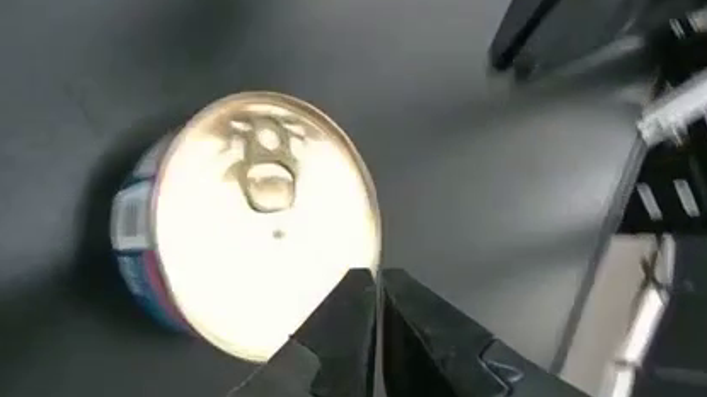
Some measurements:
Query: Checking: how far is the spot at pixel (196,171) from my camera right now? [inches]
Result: 6.0 inches.
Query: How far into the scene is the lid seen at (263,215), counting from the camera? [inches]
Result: 6.4 inches.
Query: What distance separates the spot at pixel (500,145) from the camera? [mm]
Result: 345 millimeters.
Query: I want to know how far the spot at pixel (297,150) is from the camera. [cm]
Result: 17.5 centimeters.
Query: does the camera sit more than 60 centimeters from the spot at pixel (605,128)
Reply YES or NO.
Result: NO.
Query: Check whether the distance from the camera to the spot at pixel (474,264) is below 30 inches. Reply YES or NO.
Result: YES.
